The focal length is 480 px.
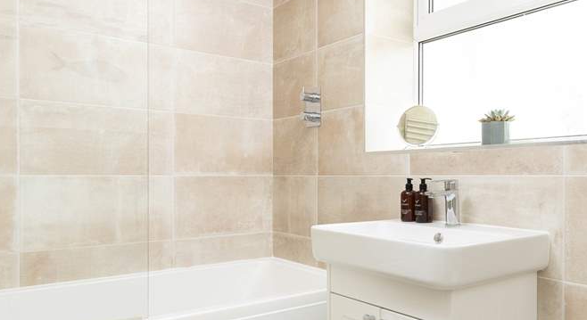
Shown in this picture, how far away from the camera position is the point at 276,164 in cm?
284

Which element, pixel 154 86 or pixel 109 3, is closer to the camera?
pixel 109 3

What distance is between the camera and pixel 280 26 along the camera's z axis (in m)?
2.85

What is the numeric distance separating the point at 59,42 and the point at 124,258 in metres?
0.77

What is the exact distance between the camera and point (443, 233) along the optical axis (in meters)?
1.56

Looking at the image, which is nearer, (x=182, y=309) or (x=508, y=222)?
(x=508, y=222)

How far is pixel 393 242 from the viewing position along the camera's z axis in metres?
1.23

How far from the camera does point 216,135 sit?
270 centimetres

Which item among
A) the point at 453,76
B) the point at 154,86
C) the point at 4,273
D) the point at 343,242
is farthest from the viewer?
the point at 154,86

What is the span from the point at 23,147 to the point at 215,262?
3.85 feet

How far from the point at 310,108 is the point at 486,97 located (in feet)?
2.93

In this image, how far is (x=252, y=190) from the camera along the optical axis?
2.79 metres

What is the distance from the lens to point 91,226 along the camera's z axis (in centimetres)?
179

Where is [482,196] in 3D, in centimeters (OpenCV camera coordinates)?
(65, 12, 158)

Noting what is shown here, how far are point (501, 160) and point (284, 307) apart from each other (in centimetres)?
100

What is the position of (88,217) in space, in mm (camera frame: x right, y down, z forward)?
(-704, 207, 1789)

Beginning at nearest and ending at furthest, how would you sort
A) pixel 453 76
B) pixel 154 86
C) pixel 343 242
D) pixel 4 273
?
pixel 343 242
pixel 4 273
pixel 453 76
pixel 154 86

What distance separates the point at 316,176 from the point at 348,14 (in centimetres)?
79

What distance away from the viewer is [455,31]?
2.06 metres

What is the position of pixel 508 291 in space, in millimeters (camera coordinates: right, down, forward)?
(607, 370, 1269)

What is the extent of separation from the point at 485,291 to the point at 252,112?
1.86 m

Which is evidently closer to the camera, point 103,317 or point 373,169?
point 103,317

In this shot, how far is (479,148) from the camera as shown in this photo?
1.59m
